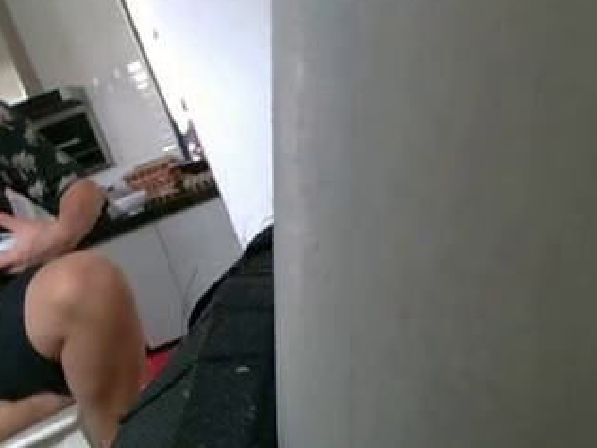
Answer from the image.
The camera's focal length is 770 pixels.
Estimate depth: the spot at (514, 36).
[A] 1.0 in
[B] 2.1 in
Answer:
[B]
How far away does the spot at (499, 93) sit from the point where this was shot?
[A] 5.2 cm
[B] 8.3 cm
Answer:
[A]
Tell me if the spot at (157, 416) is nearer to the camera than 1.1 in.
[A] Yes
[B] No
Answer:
[B]
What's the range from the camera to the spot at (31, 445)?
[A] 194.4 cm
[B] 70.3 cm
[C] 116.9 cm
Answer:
[C]
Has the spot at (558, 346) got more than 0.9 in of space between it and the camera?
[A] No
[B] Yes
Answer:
[B]
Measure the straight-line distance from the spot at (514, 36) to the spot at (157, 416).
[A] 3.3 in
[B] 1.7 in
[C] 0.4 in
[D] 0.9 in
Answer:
[B]
